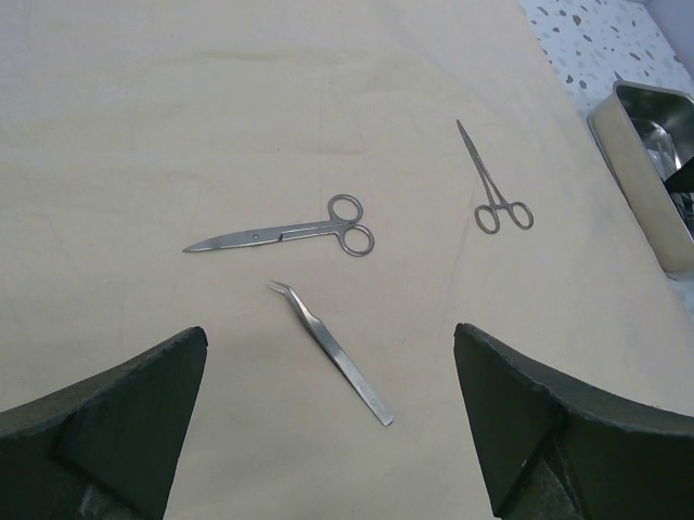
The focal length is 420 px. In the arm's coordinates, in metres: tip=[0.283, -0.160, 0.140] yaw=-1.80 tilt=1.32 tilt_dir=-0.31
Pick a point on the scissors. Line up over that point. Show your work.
Scissors: pixel (490, 208)
Spot straight below the gripper: (272, 392)
Gap right in the image ≈ 0.181 m
Gap up in the image ≈ 0.170 m
Image right, in the arm's axes = (cos(yaw), sin(yaw)) = (cos(-1.80), sin(-1.80)) = (-0.227, -0.974)
Image up, in the arm's axes = (-sin(yaw), cos(yaw)) = (0.974, -0.227)
Move = gap right × image right + gap up × image up = 0.181 × (-0.227, -0.974) + 0.170 × (0.974, -0.227) = (0.124, -0.215) m
Target = tip + move = (0.283, -0.160) + (0.124, -0.215) = (0.407, -0.375) m
Distance to move = √(0.124² + (-0.215)²) = 0.248 m
Lined up already (within 0.02 m)? 0.248 ≥ 0.02, so no
